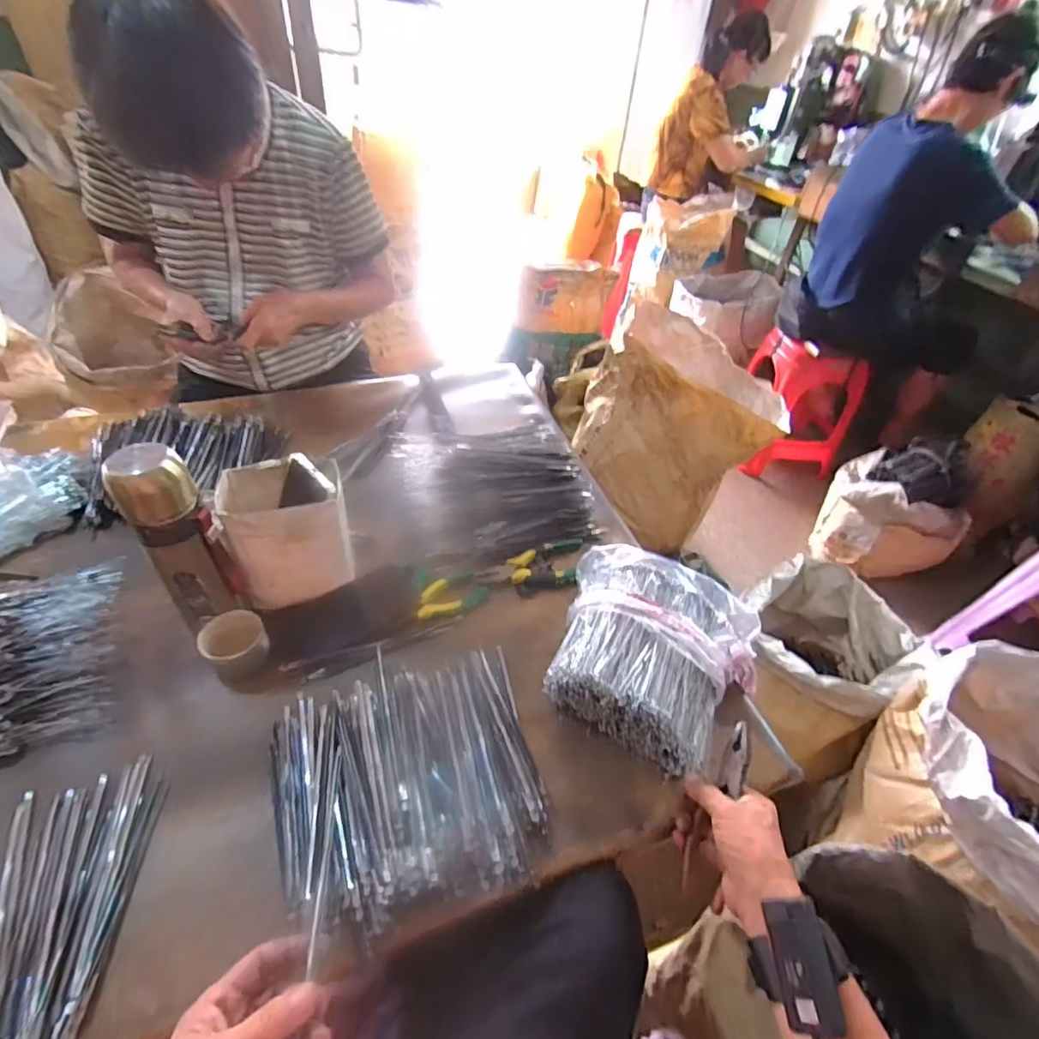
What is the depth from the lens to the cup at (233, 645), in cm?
58.3
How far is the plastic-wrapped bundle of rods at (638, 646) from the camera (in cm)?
59.4
